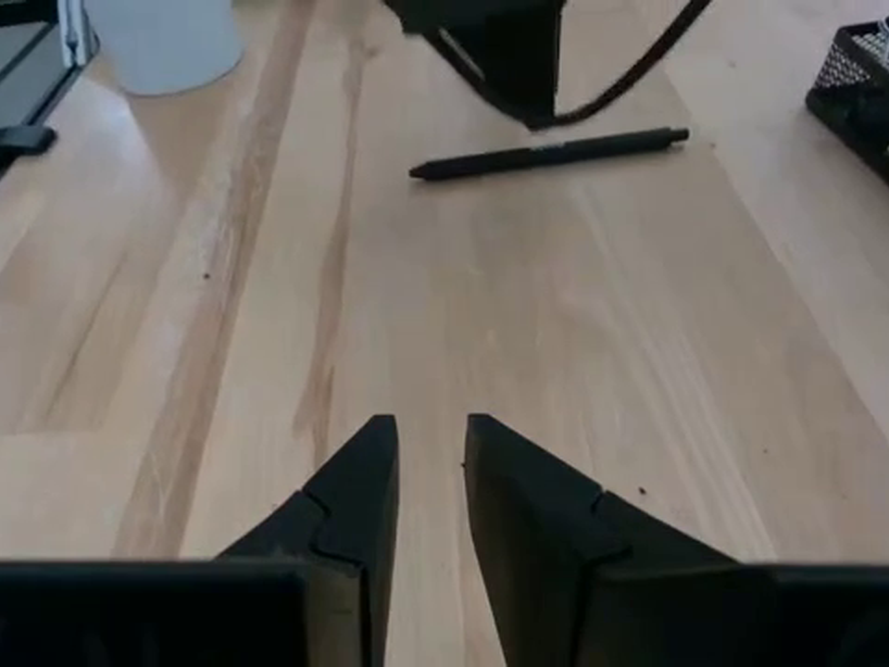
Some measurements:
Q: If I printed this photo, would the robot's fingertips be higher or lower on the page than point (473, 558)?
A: higher
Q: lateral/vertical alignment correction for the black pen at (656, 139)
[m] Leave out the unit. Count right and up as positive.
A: [0.137, 0.043]
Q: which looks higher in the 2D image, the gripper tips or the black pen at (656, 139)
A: the black pen at (656, 139)
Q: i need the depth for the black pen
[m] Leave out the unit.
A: 0.308
